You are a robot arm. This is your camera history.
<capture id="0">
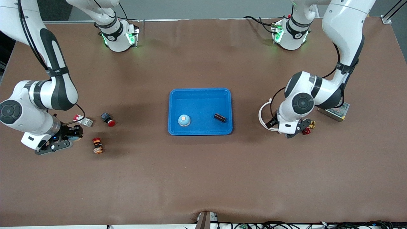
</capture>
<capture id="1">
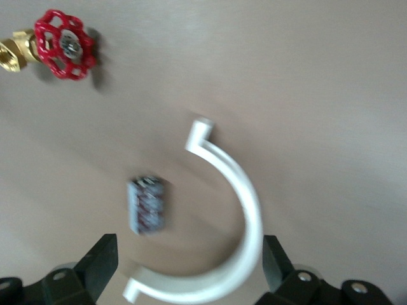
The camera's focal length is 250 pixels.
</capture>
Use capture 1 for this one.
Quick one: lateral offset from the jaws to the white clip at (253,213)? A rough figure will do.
right by 0.05 m
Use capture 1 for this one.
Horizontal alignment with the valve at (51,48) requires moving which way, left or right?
left
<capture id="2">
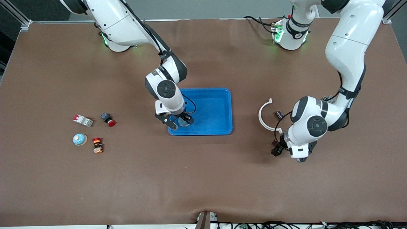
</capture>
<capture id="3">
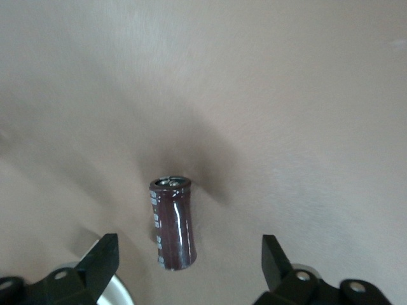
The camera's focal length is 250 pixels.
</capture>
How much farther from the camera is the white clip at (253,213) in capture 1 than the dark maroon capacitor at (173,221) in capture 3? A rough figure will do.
0.03 m
